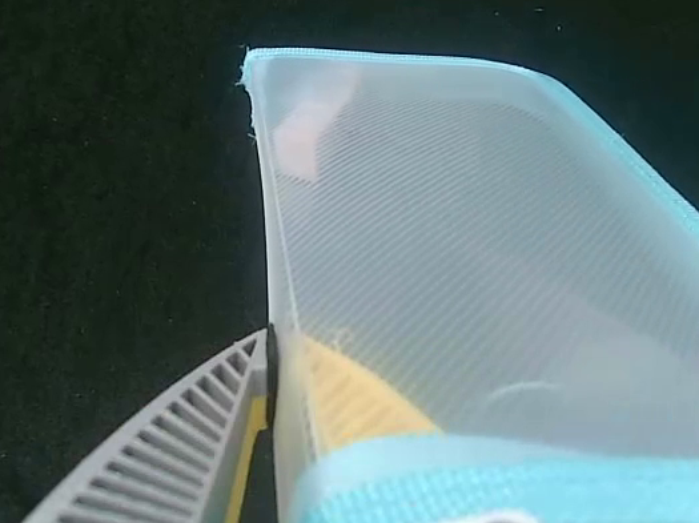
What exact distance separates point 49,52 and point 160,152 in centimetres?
6.0

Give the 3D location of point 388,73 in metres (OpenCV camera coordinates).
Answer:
(0.016, -0.076, 0.245)

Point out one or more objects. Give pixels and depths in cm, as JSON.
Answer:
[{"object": "pouch", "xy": [486, 261], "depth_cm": 21.5}]

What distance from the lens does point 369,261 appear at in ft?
0.686

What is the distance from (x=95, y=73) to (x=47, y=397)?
0.130 m

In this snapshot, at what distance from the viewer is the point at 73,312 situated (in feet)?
0.776

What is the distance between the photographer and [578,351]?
0.661 feet

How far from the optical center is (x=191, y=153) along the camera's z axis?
245 millimetres

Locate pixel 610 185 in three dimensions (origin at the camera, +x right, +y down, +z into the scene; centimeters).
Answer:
(10.0, -2.9, 23.5)

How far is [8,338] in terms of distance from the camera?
234 mm

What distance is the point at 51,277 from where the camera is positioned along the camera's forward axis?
0.778 ft

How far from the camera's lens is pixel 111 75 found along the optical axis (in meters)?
0.245

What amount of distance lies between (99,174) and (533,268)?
171 mm

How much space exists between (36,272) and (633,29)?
26.8cm

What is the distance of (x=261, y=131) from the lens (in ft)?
0.773
